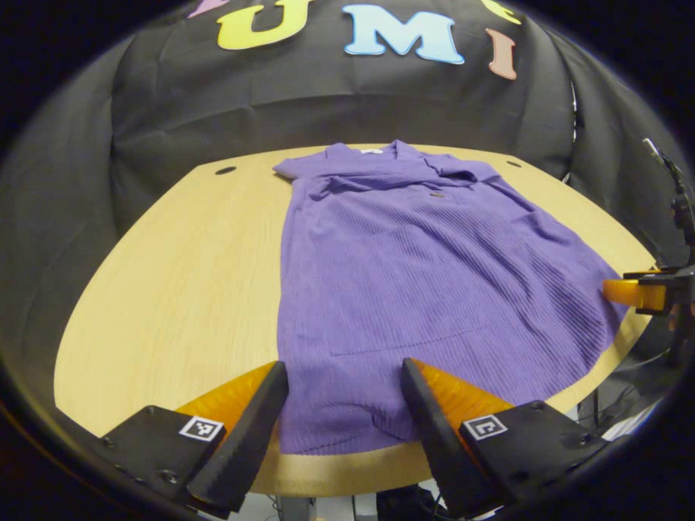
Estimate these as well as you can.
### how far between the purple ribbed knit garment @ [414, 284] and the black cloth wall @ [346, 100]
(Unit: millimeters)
698 millimetres

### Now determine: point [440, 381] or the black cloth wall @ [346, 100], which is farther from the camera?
The black cloth wall @ [346, 100]

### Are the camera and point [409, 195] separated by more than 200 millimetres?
Yes

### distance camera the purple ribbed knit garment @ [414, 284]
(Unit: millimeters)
212 millimetres

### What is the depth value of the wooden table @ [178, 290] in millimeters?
219 millimetres

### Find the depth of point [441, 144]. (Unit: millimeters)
728 millimetres

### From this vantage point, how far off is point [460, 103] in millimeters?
608 millimetres

